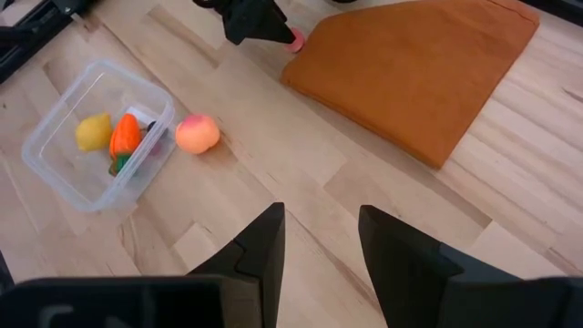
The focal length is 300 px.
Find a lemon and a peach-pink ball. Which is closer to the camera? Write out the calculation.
Lemon: at (94, 131), depth ~ 40.5 cm
Peach-pink ball: at (197, 130), depth ~ 36.1 cm
Compare the depths: 36.1 < 40.5
Closer: peach-pink ball
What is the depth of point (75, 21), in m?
0.556
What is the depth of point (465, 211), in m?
0.312
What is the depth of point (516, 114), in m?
0.333
